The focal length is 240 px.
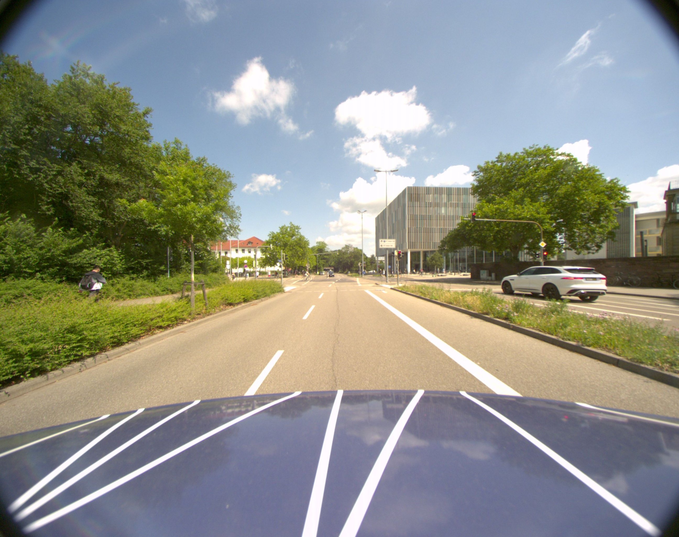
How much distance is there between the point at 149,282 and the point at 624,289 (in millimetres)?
32638

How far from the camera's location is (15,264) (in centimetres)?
837

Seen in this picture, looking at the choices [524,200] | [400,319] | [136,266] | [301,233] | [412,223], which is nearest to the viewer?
[400,319]

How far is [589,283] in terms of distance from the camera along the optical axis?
1031 cm

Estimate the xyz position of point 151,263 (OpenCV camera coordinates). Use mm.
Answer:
(-12211, -470, 15370)

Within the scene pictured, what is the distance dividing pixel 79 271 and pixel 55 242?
5.70ft

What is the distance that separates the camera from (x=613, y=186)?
943 inches

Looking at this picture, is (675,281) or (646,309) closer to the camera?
(646,309)

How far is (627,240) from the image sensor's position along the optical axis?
1700 inches

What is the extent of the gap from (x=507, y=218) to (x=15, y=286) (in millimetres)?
32488

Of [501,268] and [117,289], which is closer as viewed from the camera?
[117,289]

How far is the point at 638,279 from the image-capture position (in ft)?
58.9

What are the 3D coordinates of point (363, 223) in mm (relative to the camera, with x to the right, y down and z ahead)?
(4964, -10355, 52151)

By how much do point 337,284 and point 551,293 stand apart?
19654 mm

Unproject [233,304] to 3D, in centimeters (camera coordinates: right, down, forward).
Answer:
(-457, 140, 1012)

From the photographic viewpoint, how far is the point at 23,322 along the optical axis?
4185 mm

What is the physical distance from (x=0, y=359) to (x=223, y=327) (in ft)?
14.1

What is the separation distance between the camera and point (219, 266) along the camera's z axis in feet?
78.3

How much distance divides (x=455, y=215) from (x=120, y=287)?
3252 inches

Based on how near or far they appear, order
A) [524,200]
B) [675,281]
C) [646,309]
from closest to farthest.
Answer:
[646,309]
[675,281]
[524,200]

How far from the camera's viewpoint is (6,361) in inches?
122

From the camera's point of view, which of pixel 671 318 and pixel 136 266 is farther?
pixel 136 266

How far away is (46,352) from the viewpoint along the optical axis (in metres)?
3.45
